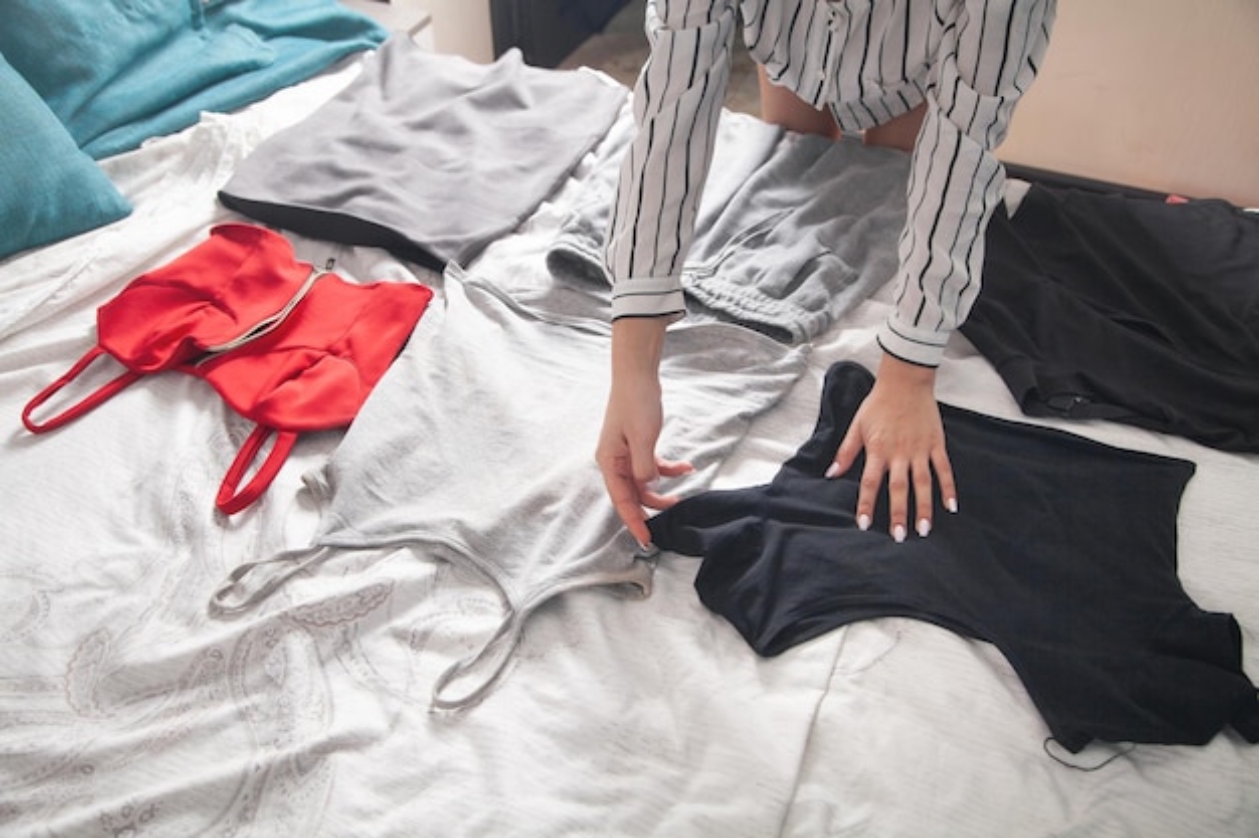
(1) Along the viewing direction, how far away is the folded gray shirt at (425, 151), in meters?
Solution: 1.93 m
(2) Need to know how long the folded gray shirt at (425, 151) is before moving on. (Unit: meters)
Solution: 0.59 m
